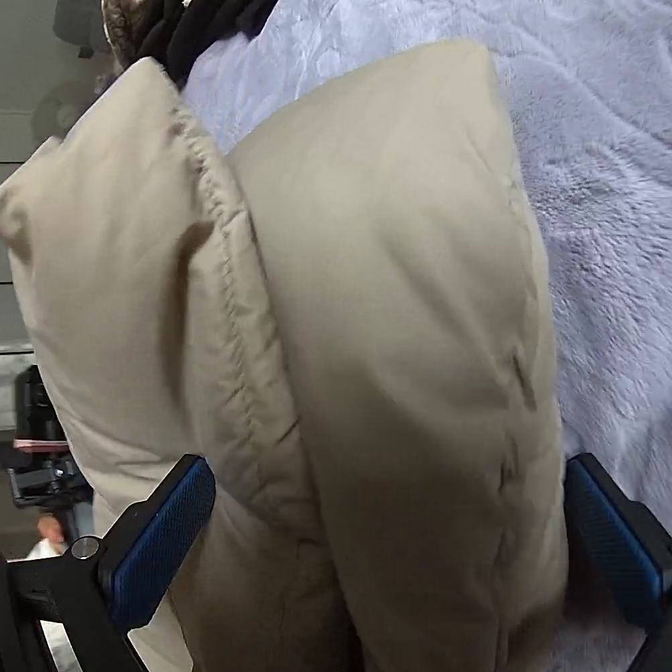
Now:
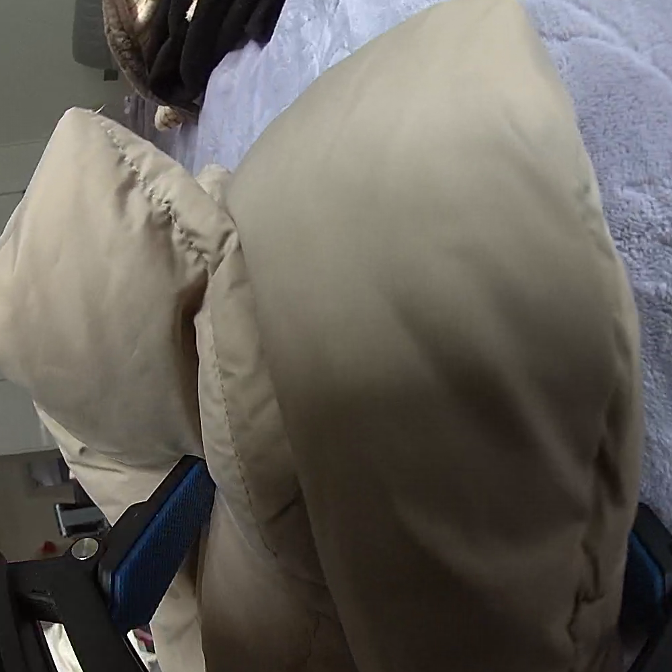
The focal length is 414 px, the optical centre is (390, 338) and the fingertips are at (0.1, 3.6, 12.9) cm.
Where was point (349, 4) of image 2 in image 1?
[342, 11]
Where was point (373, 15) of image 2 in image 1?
[364, 24]
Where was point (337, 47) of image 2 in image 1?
[326, 47]
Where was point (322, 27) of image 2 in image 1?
[314, 28]
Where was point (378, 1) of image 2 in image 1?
[369, 13]
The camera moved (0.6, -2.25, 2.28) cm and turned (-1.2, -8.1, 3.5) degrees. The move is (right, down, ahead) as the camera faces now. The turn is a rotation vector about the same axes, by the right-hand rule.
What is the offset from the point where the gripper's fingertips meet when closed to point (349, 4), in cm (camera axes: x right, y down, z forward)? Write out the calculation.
Match in image 1: (342, 11)
Lens distortion: too large to triangulate
Estimated depth ≈ 14.3 cm
Right of the camera ≈ -1.9 cm
Down from the camera ≈ -15.3 cm
From the fingertips = (right, down, depth) - fingertips = (-1.9, -15.3, 14.3) - (0.1, 3.6, 12.9) = (-2.0, -18.9, 1.4) cm
If I closed now, would that point be between the fingertips? no
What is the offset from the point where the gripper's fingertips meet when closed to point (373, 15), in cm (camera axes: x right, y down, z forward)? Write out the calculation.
Match in image 1: (364, 24)
Lens distortion: too large to triangulate
Estimated depth ≈ 12.9 cm
Right of the camera ≈ -0.6 cm
Down from the camera ≈ -13.0 cm
From the fingertips = (right, down, depth) - fingertips = (-0.6, -13.0, 12.9) - (0.1, 3.6, 12.9) = (-0.7, -16.6, 0.0) cm
If I closed now, would that point be between the fingertips? no
